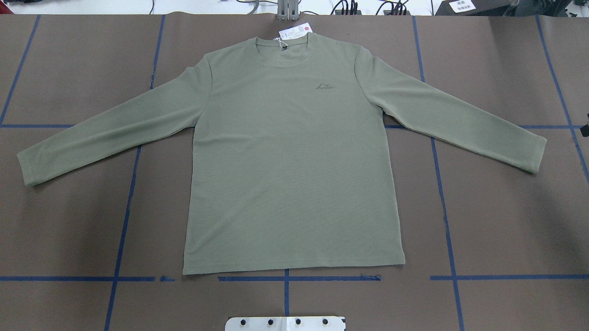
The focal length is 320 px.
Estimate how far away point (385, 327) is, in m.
0.725
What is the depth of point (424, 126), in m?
0.899
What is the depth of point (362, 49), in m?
0.974
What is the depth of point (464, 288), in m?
0.756
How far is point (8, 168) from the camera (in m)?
0.842
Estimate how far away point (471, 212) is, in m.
0.820
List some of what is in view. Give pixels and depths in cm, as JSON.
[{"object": "white paper clothing tag", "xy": [302, 29], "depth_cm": 102.1}, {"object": "aluminium frame post", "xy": [287, 10], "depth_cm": 99.1}]
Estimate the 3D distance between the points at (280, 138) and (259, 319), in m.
0.452
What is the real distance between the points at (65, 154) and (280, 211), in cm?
59.5
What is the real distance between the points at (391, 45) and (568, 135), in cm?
55.7
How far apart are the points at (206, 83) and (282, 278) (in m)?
0.582
